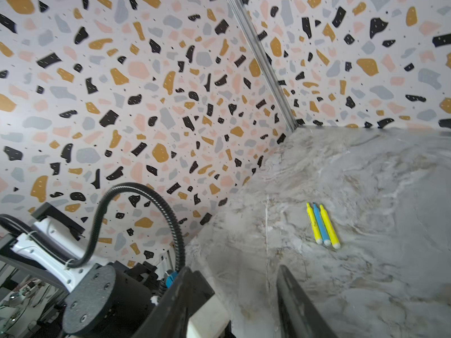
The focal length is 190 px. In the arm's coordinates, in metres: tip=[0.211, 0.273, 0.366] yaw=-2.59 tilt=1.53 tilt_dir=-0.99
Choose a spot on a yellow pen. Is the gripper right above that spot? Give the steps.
Yellow pen: at (331, 231)
Where the gripper would land: below the image
Gap right in the image ~ 0.065 m
Gap up in the image ~ 0.252 m
Image right, in the arm's axes = (cos(yaw), sin(yaw)) = (cos(-2.59), sin(-2.59)) = (-0.852, -0.524)
Image up, in the arm's axes = (-sin(yaw), cos(yaw)) = (0.524, -0.852)
Move = gap right * image right + gap up * image up = 0.065 * (-0.852, -0.524) + 0.252 * (0.524, -0.852) = (0.077, -0.249) m
Target = tip + move = (0.211, 0.273) + (0.077, -0.249) = (0.288, 0.024) m
Length of the move = sqrt(0.077**2 + (-0.249)**2) = 0.261 m
Lined up (within 0.02 m)? 0.261 >= 0.02, so no
